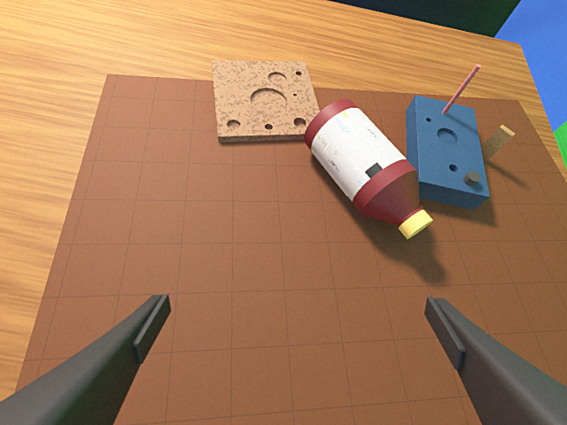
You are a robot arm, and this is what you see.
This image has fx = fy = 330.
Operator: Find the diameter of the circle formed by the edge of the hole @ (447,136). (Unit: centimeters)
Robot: 3 cm
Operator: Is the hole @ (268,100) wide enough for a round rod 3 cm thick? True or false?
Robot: true
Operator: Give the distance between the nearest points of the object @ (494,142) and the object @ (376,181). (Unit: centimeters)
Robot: 14 cm
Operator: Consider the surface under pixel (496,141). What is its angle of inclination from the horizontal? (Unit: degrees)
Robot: 90 deg
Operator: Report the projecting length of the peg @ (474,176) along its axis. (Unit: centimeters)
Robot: 1 cm
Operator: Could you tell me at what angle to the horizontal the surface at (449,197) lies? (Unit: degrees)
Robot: 90 deg
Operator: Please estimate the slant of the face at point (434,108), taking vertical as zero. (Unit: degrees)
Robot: 90 deg
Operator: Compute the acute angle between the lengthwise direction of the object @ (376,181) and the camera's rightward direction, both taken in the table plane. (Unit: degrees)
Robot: 58 deg
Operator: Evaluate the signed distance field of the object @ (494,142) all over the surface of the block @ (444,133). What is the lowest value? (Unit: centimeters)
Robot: 1 cm
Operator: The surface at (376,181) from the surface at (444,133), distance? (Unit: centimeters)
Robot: 17 cm
